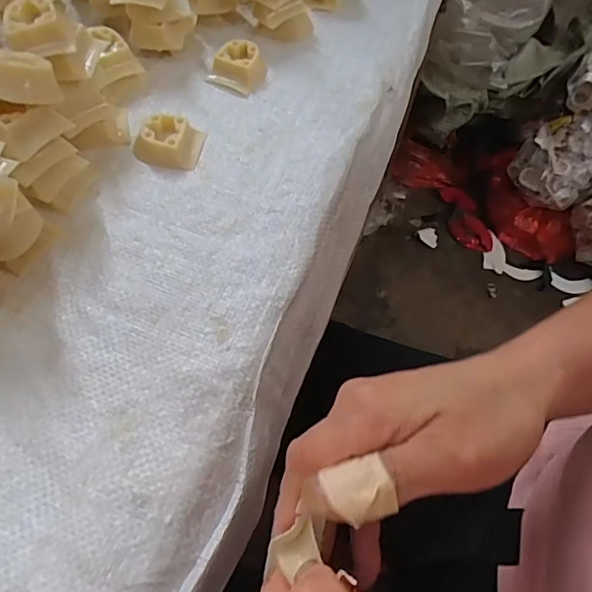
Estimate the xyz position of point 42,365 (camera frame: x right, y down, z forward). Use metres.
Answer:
(-0.134, 0.037, 0.265)

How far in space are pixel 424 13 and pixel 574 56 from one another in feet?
2.757

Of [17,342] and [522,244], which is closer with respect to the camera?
[17,342]

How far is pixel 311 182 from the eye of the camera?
336 mm

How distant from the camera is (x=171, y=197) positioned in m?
0.328

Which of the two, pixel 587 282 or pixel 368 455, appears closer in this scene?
pixel 368 455

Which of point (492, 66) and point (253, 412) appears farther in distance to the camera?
point (492, 66)

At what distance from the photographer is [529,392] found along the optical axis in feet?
0.639

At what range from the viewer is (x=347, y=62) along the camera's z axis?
1.325ft

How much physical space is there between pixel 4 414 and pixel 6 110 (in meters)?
0.163

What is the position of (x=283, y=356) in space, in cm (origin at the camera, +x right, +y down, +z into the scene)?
(-0.7, 3.6, 29.9)

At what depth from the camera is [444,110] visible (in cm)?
108.2

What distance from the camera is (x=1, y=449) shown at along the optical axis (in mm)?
239

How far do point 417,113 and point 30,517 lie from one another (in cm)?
109.3

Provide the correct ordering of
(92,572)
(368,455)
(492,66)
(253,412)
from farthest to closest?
1. (492,66)
2. (253,412)
3. (92,572)
4. (368,455)

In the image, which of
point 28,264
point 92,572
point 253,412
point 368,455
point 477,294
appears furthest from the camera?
point 477,294

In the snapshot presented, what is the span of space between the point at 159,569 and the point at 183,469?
0.139 ft

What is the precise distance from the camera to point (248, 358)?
0.273 m

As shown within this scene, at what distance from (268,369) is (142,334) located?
7.2 cm

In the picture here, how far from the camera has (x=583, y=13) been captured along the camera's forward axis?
114.6 cm

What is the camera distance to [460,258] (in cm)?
119.9

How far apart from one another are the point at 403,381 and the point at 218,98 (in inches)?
10.87

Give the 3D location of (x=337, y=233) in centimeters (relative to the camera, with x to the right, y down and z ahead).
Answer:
(2.9, -4.5, 35.7)
